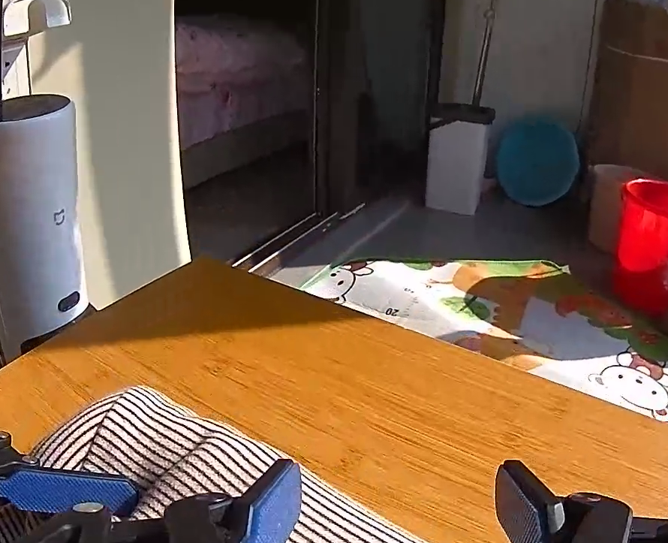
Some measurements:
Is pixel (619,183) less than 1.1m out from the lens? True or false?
false
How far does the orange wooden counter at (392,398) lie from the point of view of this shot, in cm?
approximately 33.1cm
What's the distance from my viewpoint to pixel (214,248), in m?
approximately 1.664m
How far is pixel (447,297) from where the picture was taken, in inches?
approximately 58.5in
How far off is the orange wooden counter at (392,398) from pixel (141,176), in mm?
approximately 755mm
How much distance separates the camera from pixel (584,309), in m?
approximately 1.443m
